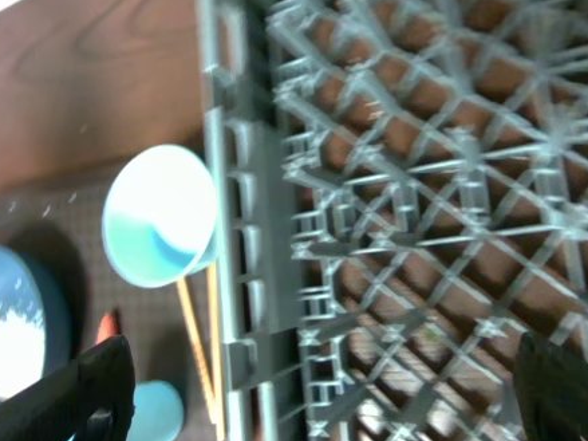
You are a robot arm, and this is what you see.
What distance separates the spot at (346, 105) from the camera?
a. 3in b. 7in c. 2in d. 14in
d
What is the depth value of the spot at (268, 137)?
a. 14in b. 10in c. 29in d. 20in
a
which is deeper the spot at (369, 410) or the spot at (74, 26)
a. the spot at (74, 26) b. the spot at (369, 410)
a
What distance is the spot at (362, 208) from the camera at?
a. 13in b. 20in
a
Determine whether the spot at (367, 430) is located at a distance greater than 5.7in from the camera.
a. No b. Yes
b
what is distance of the spot at (231, 291) to the camera
a. 22in b. 44in c. 11in d. 6in
c
I'm wondering how far the spot at (346, 105) is from the spot at (74, 26).
a. 15in b. 9in c. 25in
a
